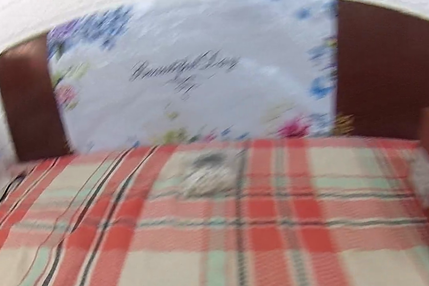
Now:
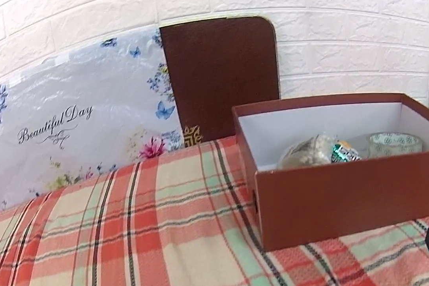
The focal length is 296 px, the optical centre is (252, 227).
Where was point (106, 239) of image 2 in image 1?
[253, 220]
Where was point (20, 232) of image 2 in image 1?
[113, 183]
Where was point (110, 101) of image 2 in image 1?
[261, 59]
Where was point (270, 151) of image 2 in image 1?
out of view
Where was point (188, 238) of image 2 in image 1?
[369, 246]
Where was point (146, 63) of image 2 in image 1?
[312, 30]
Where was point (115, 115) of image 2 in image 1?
[263, 77]
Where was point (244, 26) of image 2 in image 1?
[417, 26]
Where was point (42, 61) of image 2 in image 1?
out of view
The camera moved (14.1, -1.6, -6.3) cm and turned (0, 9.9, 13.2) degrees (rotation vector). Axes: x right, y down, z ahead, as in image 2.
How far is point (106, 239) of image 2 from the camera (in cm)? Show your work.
Match in image 1: (253, 220)
Lens distortion: too large to triangulate
Estimated depth: about 35.1 cm
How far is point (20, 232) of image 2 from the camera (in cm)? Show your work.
Match in image 1: (113, 183)
Lens distortion: too large to triangulate
Estimated depth: about 38.1 cm
